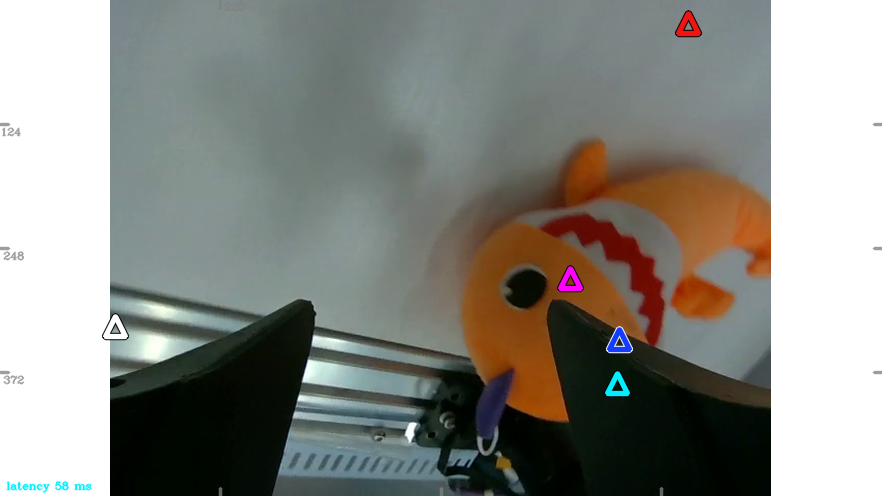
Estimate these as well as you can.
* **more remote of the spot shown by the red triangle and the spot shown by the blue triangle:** the spot shown by the red triangle
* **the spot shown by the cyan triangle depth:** 9.4 cm
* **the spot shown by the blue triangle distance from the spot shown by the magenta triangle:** 10.3 cm
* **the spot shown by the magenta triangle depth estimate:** 20.4 cm
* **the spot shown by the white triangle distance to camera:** 21.5 cm
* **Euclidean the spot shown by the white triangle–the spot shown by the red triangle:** 35.6 cm
